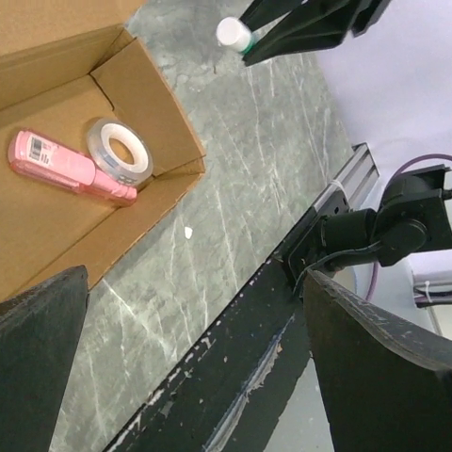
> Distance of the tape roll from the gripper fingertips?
140 mm
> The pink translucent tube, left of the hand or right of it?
Left
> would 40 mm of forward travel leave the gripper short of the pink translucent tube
Yes
